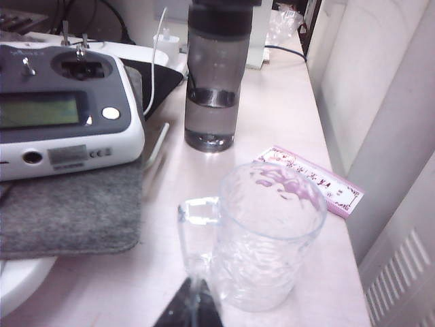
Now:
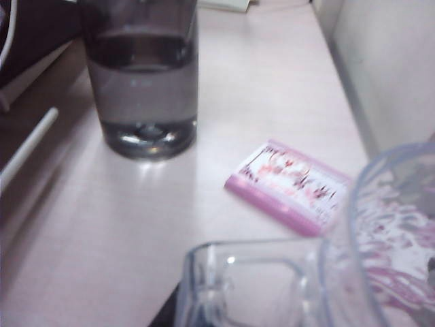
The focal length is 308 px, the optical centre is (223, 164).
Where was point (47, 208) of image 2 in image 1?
[165, 170]
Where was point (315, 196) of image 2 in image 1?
[297, 171]
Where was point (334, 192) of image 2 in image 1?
[307, 170]
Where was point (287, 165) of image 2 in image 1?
[283, 157]
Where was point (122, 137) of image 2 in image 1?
[199, 140]
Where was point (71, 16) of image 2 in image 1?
[170, 76]
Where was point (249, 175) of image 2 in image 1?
[263, 160]
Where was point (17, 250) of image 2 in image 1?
[156, 185]
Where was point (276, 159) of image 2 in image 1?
[277, 154]
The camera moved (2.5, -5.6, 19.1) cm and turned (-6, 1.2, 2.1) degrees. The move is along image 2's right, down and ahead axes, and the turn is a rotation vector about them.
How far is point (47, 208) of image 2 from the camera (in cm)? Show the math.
Match in image 1: (165, 170)
Lens distortion: small
With the camera's turn undone = (165, 170) rotated by (6, -1.2, -2.1) degrees = (158, 140)
Shift in x = 158 − 47 = 111 px
Pixels from centre = 158 − 223 = -65 px
Depth = (focal length × move right − pixels from centre × move ahead) ÷ shift = (308 × 2.5 − (-65) × 19.1) ÷ 111 = (770 − (-1241.5)) ÷ 111 = 2011.5 ÷ 111 = 18.1 cm
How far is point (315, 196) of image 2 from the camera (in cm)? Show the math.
Match in image 1: (297, 171)
Lens distortion: small
With the camera's turn undone = (297, 171) rotated by (6, -1.2, -2.1) degrees = (290, 136)
Shift in y = 136 − 196 = -60 px
Pixels from centre = 136 − 164 = -28 px
Depth = (focal length × move down − pixels from centre × move ahead) ÷ shift = (308 × (-5.6) − (-28) × 19.1) ÷ (-60) = (-1724.8 − (-534.8)) ÷ (-60) = -1190 ÷ (-60) = 19.8 cm
